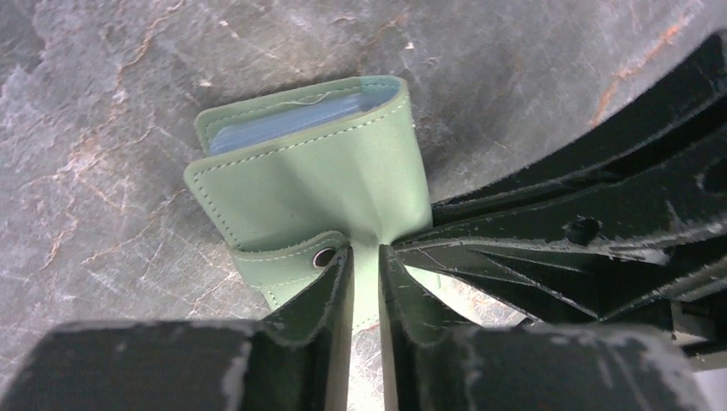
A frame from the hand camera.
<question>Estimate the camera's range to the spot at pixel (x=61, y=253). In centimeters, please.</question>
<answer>about 12.7 centimeters</answer>
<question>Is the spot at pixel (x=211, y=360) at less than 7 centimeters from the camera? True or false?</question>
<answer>true</answer>
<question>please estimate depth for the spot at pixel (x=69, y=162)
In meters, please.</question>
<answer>about 0.118 meters</answer>
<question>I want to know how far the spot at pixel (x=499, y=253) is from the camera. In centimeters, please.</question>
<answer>about 14.0 centimeters</answer>
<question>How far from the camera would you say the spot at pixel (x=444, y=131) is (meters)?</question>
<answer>about 0.168 meters</answer>
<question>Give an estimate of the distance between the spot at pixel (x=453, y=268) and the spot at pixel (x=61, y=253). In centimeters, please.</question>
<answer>about 14.7 centimeters</answer>
